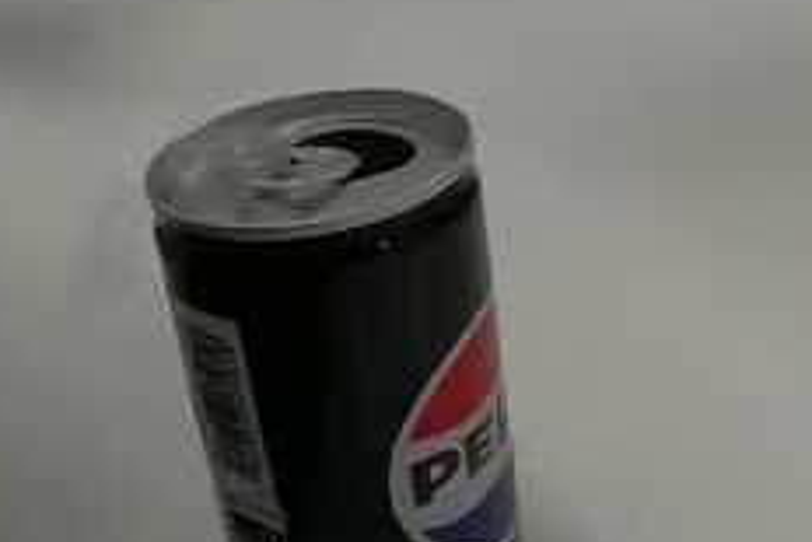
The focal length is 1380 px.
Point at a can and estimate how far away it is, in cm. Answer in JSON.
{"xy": [337, 333], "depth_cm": 20.1}
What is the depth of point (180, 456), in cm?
32.6
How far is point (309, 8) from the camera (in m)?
0.632
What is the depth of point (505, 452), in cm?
23.3
